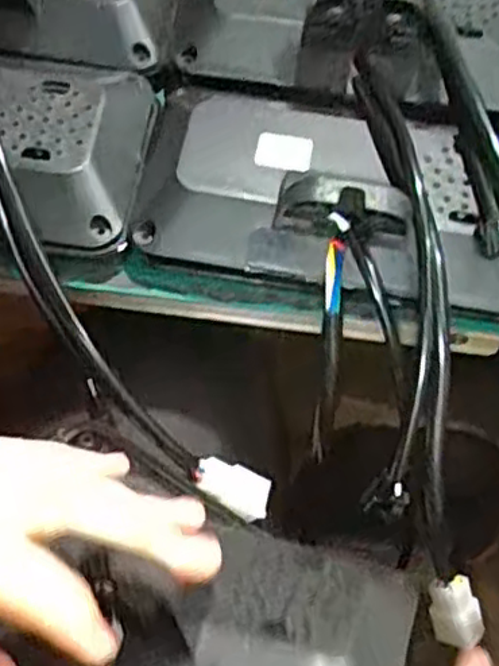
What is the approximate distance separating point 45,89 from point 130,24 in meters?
0.065

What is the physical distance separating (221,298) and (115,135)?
2.98 inches

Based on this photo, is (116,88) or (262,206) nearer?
(262,206)

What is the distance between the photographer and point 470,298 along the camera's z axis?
0.307 m

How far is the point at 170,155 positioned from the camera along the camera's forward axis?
324 mm

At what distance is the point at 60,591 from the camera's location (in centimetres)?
21.0

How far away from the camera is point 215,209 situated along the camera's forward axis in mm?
310

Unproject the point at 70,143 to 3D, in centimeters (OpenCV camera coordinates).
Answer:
(-6.8, -7.2, 31.8)

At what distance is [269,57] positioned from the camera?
1.201 ft

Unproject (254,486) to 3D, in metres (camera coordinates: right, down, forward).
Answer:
(0.002, 0.064, 0.342)

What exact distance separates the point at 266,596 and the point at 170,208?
0.147 m

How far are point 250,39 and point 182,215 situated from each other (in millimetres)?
101

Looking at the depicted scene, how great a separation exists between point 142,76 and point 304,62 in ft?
0.228

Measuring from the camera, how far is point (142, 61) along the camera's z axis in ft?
1.229

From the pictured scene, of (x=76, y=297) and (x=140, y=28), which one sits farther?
(x=140, y=28)

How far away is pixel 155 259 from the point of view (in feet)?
1.030

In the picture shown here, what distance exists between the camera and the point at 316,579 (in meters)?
0.255

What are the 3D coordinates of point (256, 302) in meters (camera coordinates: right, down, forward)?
(0.003, -0.011, 0.322)

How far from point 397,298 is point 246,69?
13.0 centimetres

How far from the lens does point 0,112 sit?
12.74 inches
